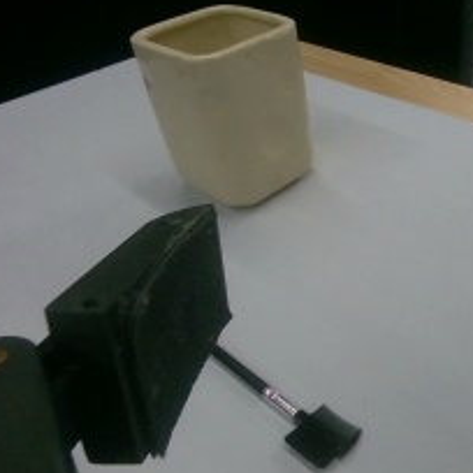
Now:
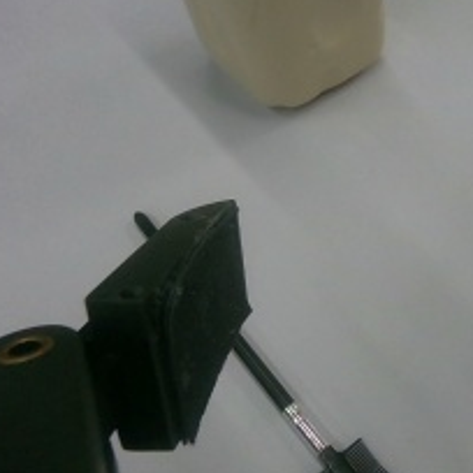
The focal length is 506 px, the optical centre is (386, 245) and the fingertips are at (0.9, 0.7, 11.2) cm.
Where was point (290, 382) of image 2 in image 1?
[266, 375]
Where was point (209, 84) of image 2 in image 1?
[185, 201]
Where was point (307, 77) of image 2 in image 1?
[259, 180]
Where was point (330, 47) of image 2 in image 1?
[273, 158]
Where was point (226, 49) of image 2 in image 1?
[198, 169]
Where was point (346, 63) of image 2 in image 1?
[287, 171]
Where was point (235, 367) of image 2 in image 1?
[217, 371]
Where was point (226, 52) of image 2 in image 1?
[198, 172]
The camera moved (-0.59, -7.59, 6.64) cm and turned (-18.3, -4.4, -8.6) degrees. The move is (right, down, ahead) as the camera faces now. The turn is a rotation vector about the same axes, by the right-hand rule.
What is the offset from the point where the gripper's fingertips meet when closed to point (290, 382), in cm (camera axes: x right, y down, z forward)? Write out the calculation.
Match in image 1: (266, 375)
Lens distortion: small
Without the rotation = (266, 375) rotated by (18.3, 4.4, 8.6) degrees = (304, 195)
Shift in y = 195 - 382 = -187 px
Pixels from centre = 195 - 245 = -50 px
Depth = (focal length * move down - pixels from centre * move ahead) / shift = (506 * (-7.59) - (-50) * 6.64) / (-187) = (-3840.54 - (-332)) / (-187) = -3508.54 / (-187) = 18.8 cm
Right of the camera = (x - centre x) * depth / focal length = (290 - 386) * 18.8 / 506 = -3.6 cm
Down from the camera = (y - centre y) * depth / focal length = (382 - 245) * 18.8 / 506 = 5.1 cm
Offset = (right, down, depth) - fingertips = (-3.6, 5.1, 18.8) - (0.9, 0.7, 11.2) = (-4.5, 4.4, 7.6) cm
Between the fingers? no
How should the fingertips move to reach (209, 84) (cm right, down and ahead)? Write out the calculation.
Match in image 1: (185, 201)
Lens distortion: small
Without the rotation = (185, 201) rotated by (18.3, 4.4, 8.6) degrees = (235, 2)
Shift in y = 2 - 84 = -82 px
Pixels from centre = 2 - 245 = -243 px
Depth = (focal length * move down - pixels from centre * move ahead) / shift = (506 * (-7.59) - (-243) * 6.64) / (-82) = (-3840.54 - (-1613.52)) / (-82) = -2227.02 / (-82) = 27.2 cm
Right of the camera = (x - centre x) * depth / focal length = (209 - 386) * 27.2 / 506 = -9.5 cm
Down from the camera = (y - centre y) * depth / focal length = (84 - 245) * 27.2 / 506 = -8.7 cm
Offset = (right, down, depth) - fingertips = (-9.5, -8.7, 27.2) - (0.9, 0.7, 11.2) = (-10.4, -9.4, 16.0) cm
Between the fingers? no
